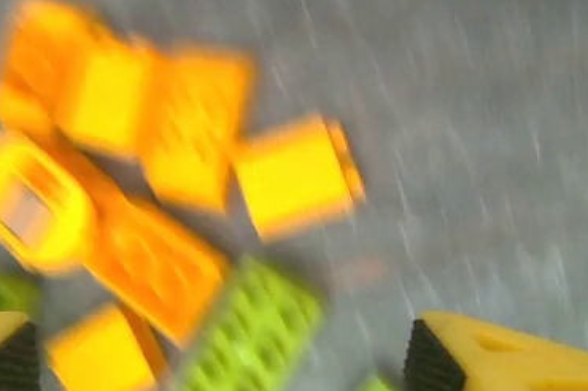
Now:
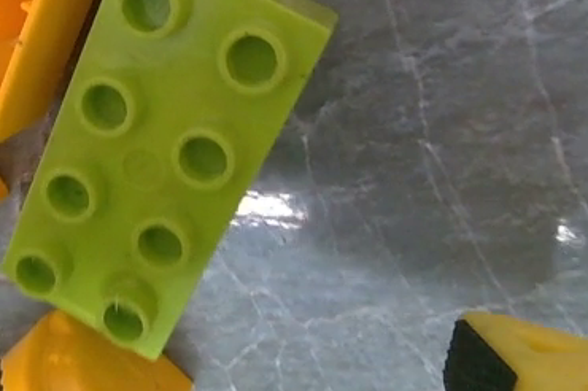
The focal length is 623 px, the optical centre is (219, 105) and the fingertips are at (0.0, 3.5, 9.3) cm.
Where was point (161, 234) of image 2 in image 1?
out of view
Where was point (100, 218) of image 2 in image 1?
[221, 381]
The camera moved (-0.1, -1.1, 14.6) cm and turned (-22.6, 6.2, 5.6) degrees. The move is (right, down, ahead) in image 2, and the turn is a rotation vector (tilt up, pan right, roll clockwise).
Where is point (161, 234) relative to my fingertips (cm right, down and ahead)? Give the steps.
In image 1: out of view, so can't triangulate
Estimated depth: about 9.8 cm
Right of the camera = (x - centre x) * depth / focal length = (161 - 219) * 9.8 / 623 = -0.9 cm
Down from the camera = (y - centre y) * depth / focal length = (234 - 105) * 9.8 / 623 = 2.0 cm
From the fingertips = (right, down, depth) - fingertips = (-0.9, 2.0, 9.8) - (0.0, 3.5, 9.3) = (-0.9, -1.5, 0.5) cm
Between the fingers? maybe
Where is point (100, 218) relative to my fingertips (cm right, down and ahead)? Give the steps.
In image 1: (221, 381)
Lens distortion: small
Without the rotation = (221, 381) rotated by (22.6, -6.2, -5.6) degrees = (169, 122)
Parallax in y = 122 - 218 = -96 px
Pixels from centre = 122 - 105 = 17 px
Depth = (focal length * move down - pixels from centre * move ahead) / parallax = (623 * (-1.1) - 17 * 14.6) / (-96) = (-685.3 - 248.2) / (-96) = -933.5 / (-96) = 9.7 cm
Right of the camera = (x - centre x) * depth / focal length = (100 - 219) * 9.7 / 623 = -1.9 cm
Down from the camera = (y - centre y) * depth / focal length = (218 - 105) * 9.7 / 623 = 1.8 cm
From the fingertips = (right, down, depth) - fingertips = (-1.9, 1.8, 9.7) - (0.0, 3.5, 9.3) = (-1.9, -1.7, 0.4) cm
Between the fingers? maybe
